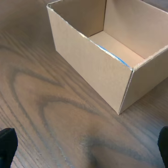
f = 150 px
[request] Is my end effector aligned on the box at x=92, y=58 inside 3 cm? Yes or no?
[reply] Yes
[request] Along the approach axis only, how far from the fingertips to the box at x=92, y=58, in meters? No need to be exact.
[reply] 0.14 m
